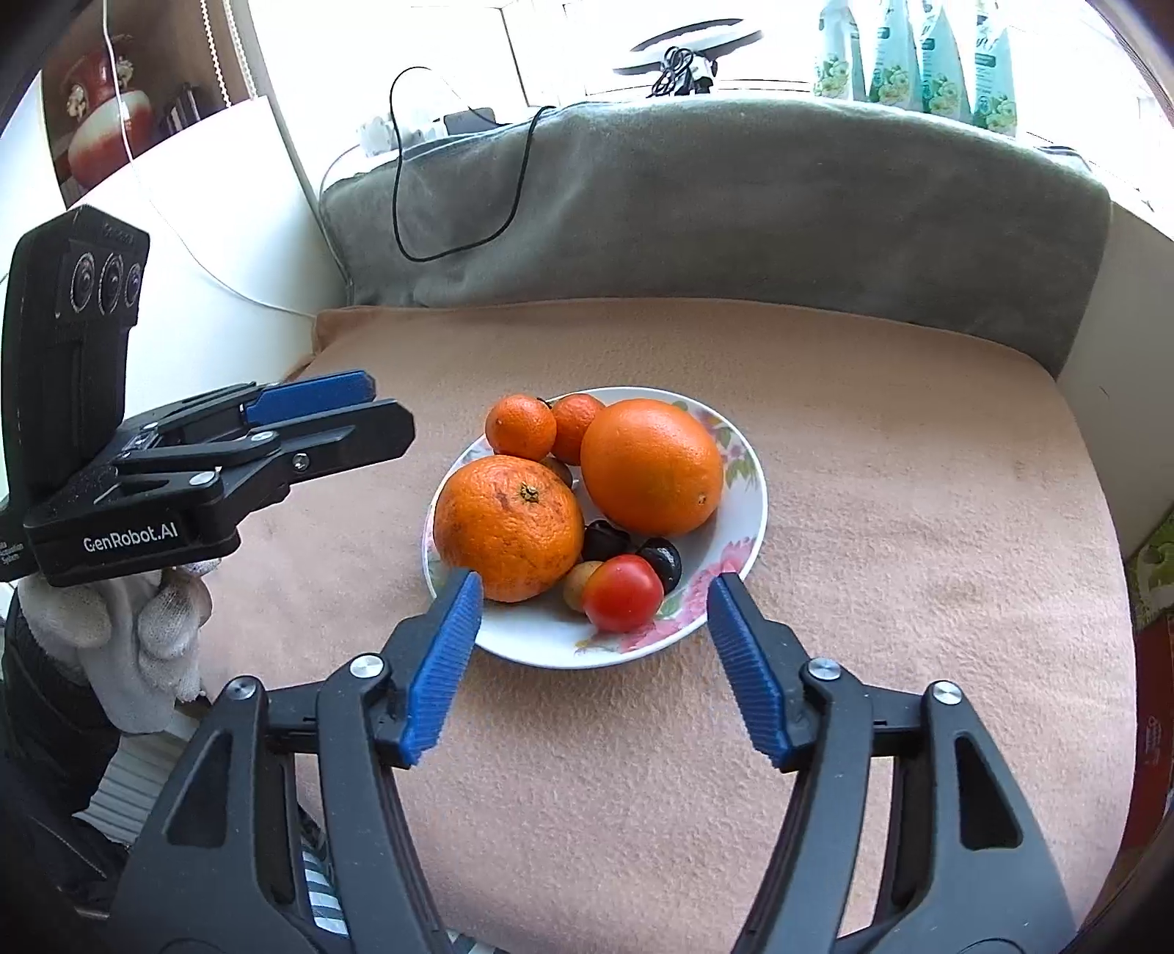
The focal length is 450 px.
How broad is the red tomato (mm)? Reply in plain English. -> Width-wise, the red tomato comes in at 33 mm.
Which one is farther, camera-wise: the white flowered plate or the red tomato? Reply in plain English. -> Comparing how far the white flowered plate and the red tomato are from the camera, the farther is the white flowered plate.
